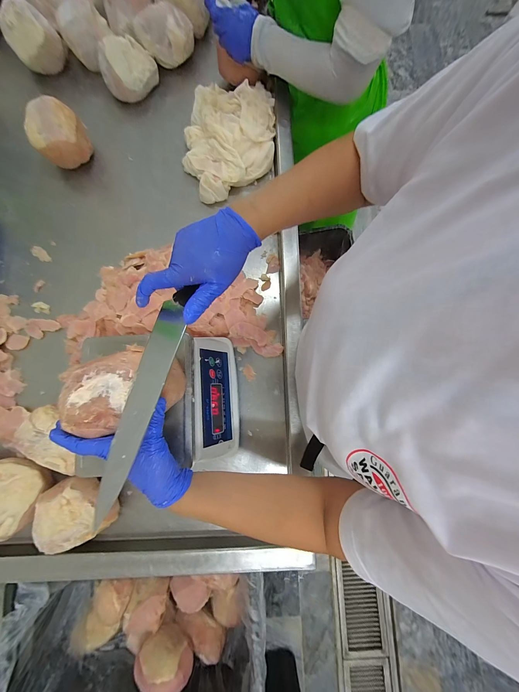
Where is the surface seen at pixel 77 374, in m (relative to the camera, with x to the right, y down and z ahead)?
(-0.237, 0.036, 0.333)

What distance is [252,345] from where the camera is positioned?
0.551m

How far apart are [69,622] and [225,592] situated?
0.387m

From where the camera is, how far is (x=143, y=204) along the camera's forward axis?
63.9cm

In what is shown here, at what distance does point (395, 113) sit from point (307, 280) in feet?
2.604

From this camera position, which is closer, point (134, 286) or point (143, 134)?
point (134, 286)

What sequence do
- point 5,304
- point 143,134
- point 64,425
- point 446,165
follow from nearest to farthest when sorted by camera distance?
point 446,165 < point 64,425 < point 5,304 < point 143,134

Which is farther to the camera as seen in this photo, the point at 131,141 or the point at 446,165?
the point at 131,141

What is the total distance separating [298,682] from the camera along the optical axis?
111.0 cm

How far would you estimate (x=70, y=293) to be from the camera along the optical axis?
59.2cm

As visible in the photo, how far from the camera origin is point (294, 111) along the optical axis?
0.647 m

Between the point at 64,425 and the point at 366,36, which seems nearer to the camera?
the point at 64,425

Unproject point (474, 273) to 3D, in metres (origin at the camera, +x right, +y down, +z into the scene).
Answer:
(0.132, -0.045, 0.157)

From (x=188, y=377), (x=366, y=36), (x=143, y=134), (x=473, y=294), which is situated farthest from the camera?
(x=143, y=134)

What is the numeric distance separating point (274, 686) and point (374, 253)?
64.76 inches

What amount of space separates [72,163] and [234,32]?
47.3cm

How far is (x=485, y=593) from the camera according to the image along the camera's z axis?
6.41 inches

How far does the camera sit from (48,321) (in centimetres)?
56.7

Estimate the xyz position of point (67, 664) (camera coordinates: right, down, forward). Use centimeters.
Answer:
(-44.8, 74.2, 59.8)

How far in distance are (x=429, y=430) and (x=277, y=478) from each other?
24.1 cm

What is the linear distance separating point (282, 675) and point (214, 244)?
171.4 cm

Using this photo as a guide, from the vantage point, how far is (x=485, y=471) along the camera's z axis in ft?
0.514

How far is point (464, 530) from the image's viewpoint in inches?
6.51
